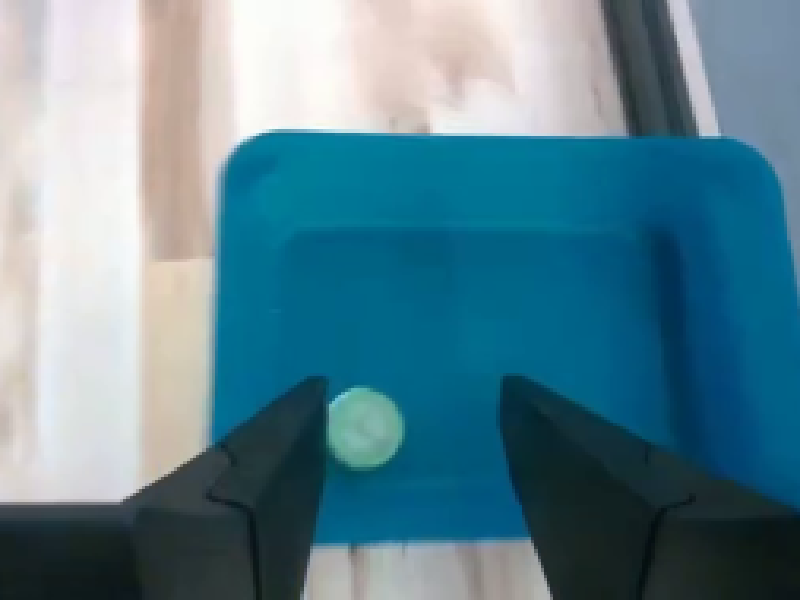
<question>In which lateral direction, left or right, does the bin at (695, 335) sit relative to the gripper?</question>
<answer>right</answer>
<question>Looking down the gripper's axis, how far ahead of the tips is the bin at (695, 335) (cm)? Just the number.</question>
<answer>10.3</answer>
